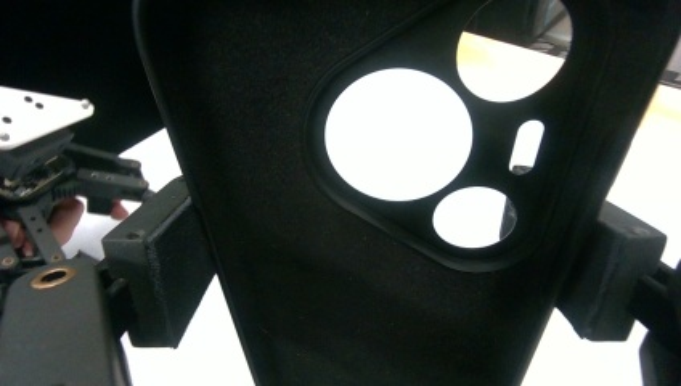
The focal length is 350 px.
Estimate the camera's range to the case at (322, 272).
82mm.
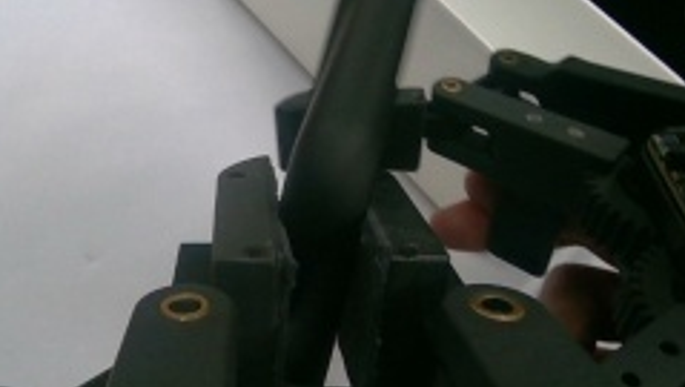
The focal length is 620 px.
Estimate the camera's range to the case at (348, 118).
92mm.
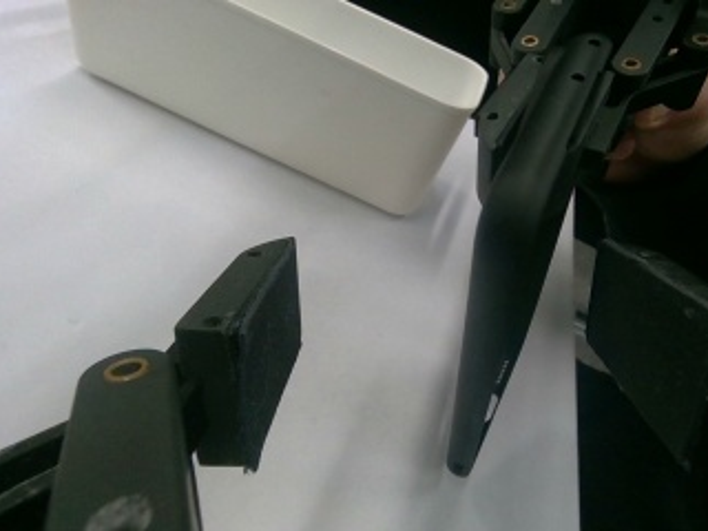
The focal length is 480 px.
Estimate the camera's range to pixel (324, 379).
236mm.
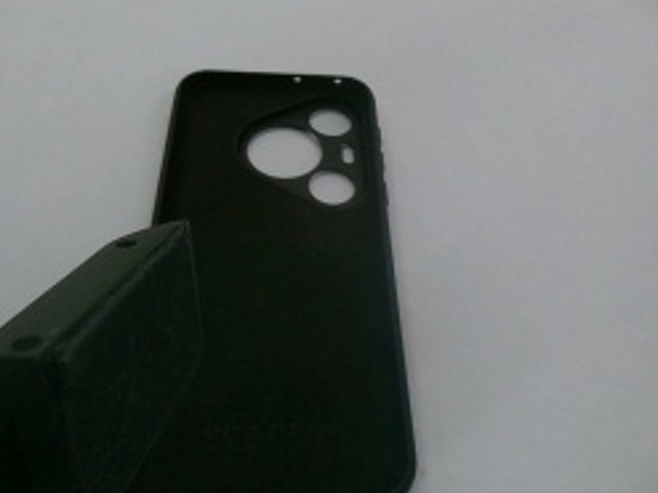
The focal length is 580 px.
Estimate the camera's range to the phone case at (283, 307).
190mm.
